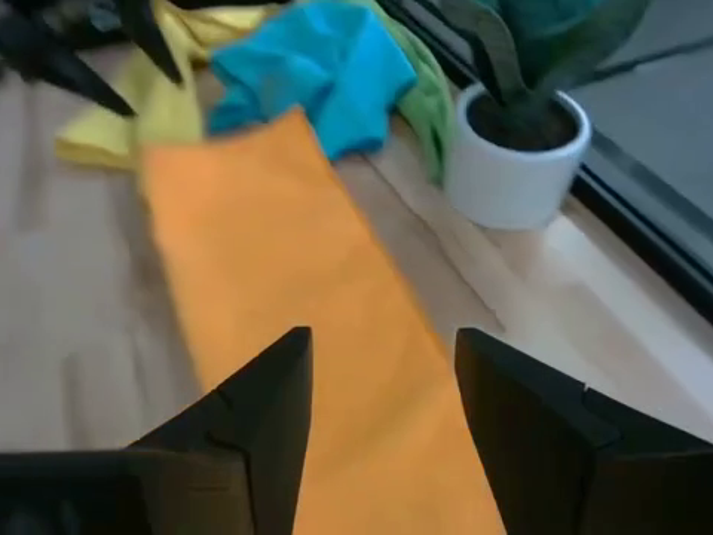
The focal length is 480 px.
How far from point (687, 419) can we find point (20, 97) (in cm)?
65.5

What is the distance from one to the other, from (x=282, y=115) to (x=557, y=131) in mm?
237

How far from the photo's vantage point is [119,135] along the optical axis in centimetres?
44.1

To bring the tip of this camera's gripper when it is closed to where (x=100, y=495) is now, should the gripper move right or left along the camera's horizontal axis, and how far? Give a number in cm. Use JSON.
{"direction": "left", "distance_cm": 2.8}

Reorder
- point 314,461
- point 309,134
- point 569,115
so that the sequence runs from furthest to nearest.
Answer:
point 309,134
point 569,115
point 314,461

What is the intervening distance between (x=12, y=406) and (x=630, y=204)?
0.451 m

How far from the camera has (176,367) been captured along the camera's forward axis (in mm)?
309

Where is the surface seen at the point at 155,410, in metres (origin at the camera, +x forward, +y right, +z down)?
(0.291, -0.122, 0.087)

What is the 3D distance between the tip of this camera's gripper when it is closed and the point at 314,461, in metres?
0.189

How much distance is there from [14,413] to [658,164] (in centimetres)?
202.7

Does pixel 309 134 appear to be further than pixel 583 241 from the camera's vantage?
Yes

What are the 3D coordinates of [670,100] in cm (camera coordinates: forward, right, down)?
(200.0, 130.2, -69.3)

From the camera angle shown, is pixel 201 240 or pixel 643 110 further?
pixel 643 110

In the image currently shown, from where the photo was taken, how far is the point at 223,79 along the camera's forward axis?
47.3 cm

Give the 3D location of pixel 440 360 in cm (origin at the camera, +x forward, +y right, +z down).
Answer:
(31.2, 5.4, 5.9)

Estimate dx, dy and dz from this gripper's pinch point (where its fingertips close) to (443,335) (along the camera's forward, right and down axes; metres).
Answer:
(0.214, 0.048, 0.027)

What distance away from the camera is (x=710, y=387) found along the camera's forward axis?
0.300 metres

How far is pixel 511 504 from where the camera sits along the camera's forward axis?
0.081 metres

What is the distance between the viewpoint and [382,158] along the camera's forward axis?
17.25 inches

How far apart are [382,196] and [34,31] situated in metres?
0.261

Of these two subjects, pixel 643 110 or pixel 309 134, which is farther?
pixel 643 110

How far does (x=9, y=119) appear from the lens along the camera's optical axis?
48.0cm

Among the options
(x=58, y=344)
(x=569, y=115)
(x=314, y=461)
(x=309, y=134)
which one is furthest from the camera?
(x=309, y=134)

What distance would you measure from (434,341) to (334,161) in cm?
19.8

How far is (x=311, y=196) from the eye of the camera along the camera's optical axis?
1.324 feet

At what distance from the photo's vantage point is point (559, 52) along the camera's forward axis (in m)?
0.280

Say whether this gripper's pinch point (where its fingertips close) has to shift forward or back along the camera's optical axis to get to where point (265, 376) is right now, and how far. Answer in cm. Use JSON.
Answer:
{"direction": "back", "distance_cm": 3.0}
